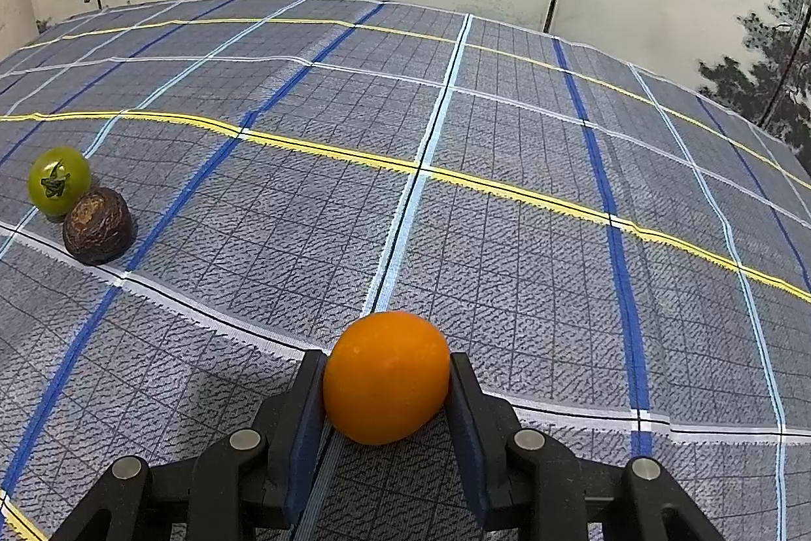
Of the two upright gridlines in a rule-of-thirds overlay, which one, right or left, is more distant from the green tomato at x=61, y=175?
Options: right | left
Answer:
right
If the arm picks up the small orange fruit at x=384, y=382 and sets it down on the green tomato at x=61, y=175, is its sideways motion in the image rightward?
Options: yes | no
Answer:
no
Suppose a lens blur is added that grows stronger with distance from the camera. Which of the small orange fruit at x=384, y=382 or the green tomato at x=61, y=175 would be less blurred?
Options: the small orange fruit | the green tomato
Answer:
the small orange fruit
